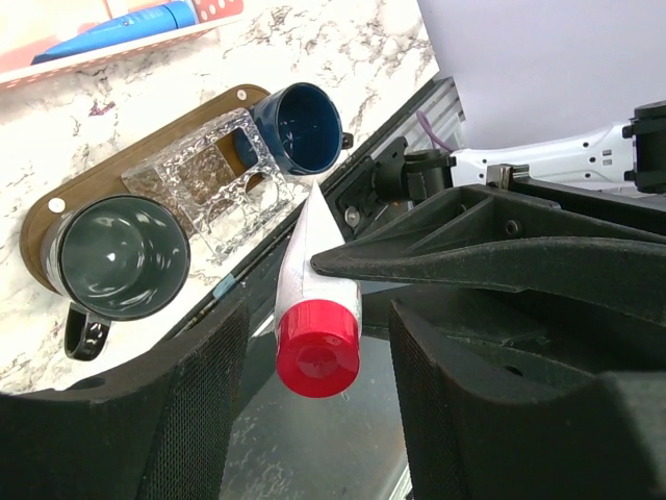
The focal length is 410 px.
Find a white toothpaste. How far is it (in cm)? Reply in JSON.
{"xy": [317, 307], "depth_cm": 13.5}
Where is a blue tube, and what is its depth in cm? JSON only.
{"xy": [170, 16], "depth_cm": 37.4}
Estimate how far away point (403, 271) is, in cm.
15.2
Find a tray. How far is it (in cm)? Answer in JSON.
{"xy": [98, 182], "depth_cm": 35.1}
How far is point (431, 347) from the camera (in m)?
0.10
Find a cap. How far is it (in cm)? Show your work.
Pixel: (317, 364)
Endpoints: (318, 300), (318, 397)
Span in the image = 397 - 300 = 97 px
Physical span ≈ 3.1 cm
Distance from the camera = focal length × physical span / span in the image = 410 × 3.1 / 97 = 13.1 cm
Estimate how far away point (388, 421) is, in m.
0.70
